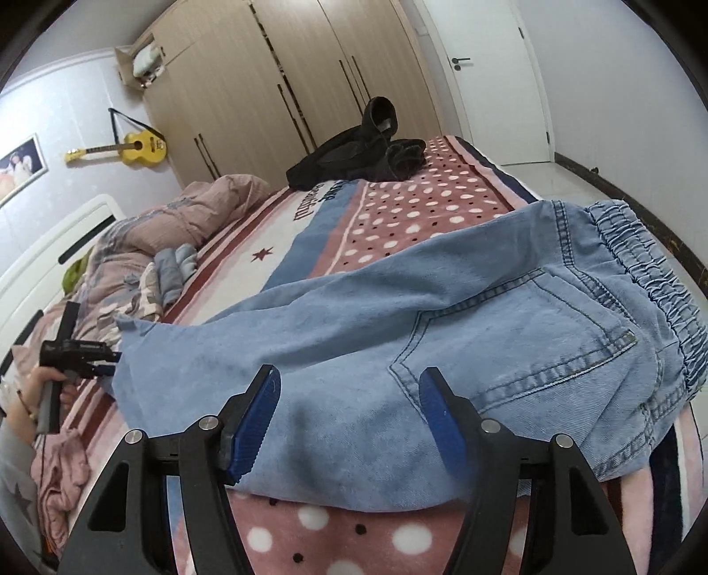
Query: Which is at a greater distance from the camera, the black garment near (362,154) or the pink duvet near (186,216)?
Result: I'd go with the pink duvet.
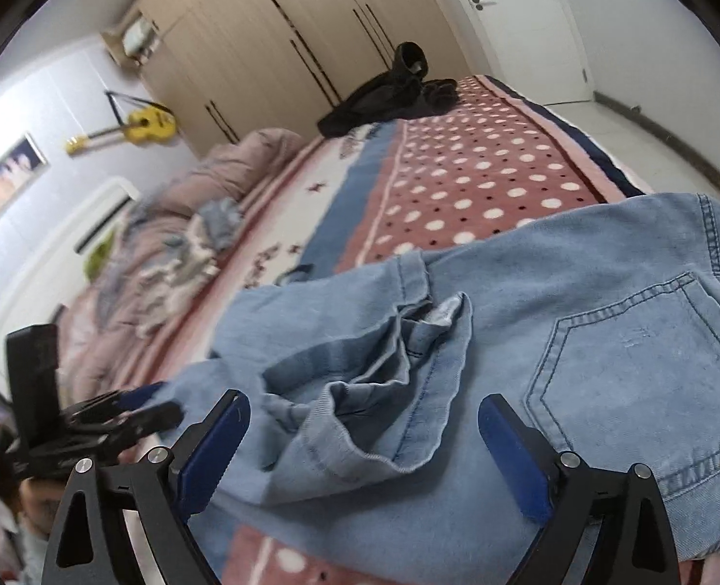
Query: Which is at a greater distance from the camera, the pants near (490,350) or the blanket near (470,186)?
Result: I'd go with the blanket.
